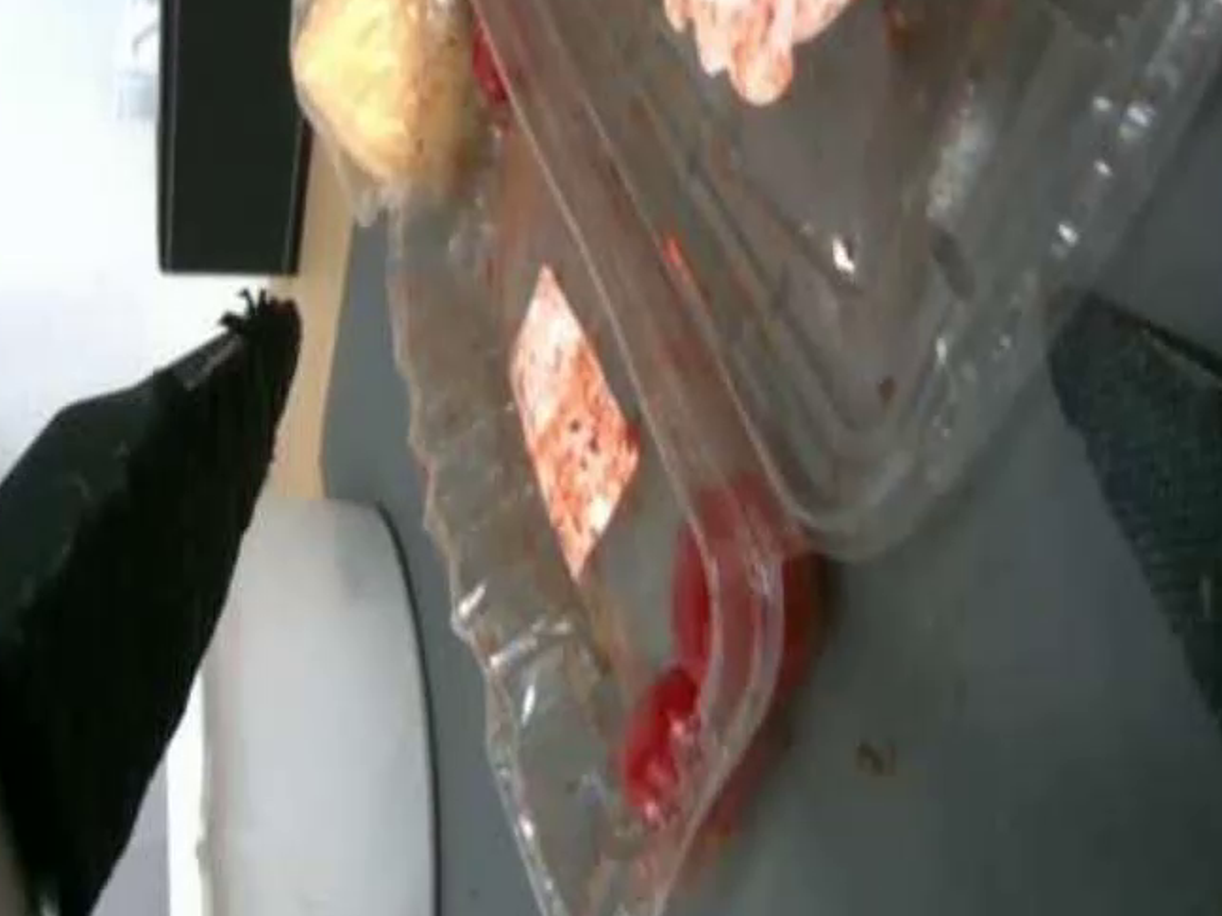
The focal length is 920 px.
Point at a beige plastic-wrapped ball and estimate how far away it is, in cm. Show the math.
Pixel: (382, 34)
Opposite edges: (293, 53), (467, 50)
Apparent size = sqrt((467 - 293)^2 + (53 - 50)^2) = 174 px
Actual size ≈ 5.9 cm
Distance = focal length * actual size / apparent size = 920 * 5.9 / 174 = 31.2 cm
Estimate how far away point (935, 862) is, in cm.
14.6
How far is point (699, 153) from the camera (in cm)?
20.0
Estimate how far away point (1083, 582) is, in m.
0.12
